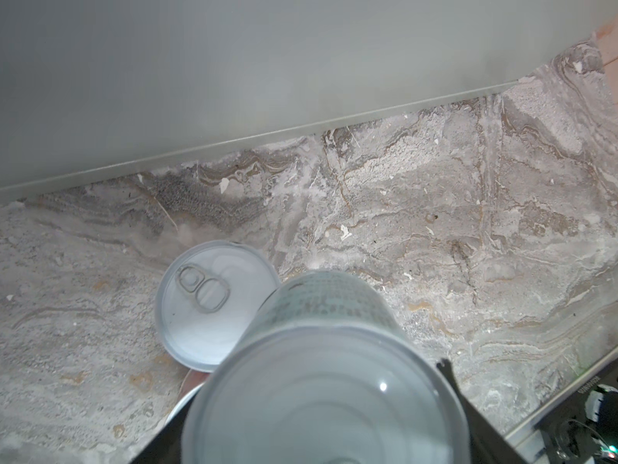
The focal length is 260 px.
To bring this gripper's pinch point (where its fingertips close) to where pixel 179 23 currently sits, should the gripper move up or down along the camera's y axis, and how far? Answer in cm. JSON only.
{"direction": "up", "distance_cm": 12.8}

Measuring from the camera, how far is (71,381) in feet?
0.629

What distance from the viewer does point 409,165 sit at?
283mm

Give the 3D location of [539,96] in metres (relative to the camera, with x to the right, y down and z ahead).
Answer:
(0.325, -0.178, 0.353)

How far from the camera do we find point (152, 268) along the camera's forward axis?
0.695 feet

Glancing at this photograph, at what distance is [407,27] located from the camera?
150 mm

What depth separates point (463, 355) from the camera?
0.279 m

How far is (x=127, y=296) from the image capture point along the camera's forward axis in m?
0.206

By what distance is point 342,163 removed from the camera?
10.34 inches

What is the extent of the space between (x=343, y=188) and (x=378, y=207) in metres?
0.042

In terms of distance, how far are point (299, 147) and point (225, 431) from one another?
0.224 m

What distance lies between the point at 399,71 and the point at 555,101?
0.339m

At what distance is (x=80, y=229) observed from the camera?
7.98 inches

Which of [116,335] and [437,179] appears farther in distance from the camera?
[437,179]

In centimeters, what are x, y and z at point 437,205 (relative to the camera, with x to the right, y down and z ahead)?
(14.6, -2.8, 28.9)

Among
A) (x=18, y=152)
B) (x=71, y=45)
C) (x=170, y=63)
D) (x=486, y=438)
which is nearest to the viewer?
(x=486, y=438)

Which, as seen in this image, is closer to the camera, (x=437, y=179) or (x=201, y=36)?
(x=201, y=36)

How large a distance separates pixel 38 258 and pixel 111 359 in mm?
84

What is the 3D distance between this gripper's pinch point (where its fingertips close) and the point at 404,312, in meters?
0.199

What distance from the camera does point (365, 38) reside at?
14.7cm

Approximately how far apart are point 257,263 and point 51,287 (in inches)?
5.98

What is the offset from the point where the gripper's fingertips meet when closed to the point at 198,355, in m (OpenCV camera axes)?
(-0.070, 0.016, 0.066)

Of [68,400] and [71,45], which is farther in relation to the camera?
[68,400]

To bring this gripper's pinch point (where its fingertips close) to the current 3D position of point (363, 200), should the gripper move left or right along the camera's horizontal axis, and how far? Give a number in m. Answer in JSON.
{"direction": "right", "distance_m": 0.052}

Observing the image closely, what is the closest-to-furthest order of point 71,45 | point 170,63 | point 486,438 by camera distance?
1. point 486,438
2. point 71,45
3. point 170,63

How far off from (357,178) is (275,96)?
0.121 m

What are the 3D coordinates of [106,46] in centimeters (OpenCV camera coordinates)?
(-7.7, -6.6, 10.6)
